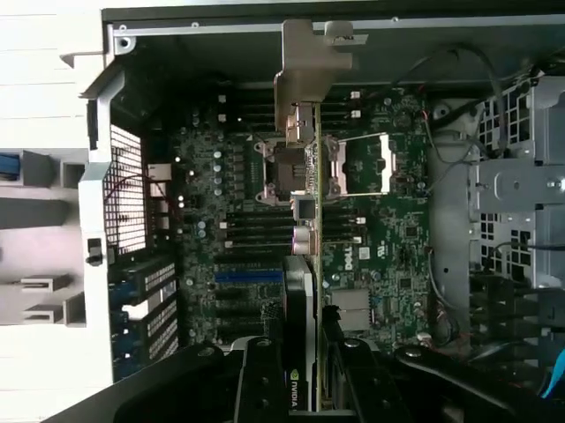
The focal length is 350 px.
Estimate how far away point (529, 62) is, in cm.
33.5
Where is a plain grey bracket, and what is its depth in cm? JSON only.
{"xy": [510, 185], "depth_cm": 31.1}
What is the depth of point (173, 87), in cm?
36.8
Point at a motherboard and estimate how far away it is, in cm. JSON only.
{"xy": [238, 175], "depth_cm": 38.2}
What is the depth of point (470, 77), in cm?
36.6
